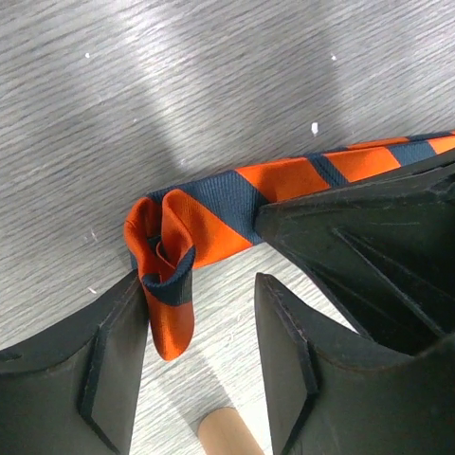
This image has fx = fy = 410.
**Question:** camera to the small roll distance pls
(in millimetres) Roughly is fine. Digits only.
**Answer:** 192

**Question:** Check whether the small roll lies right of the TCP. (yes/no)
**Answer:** yes

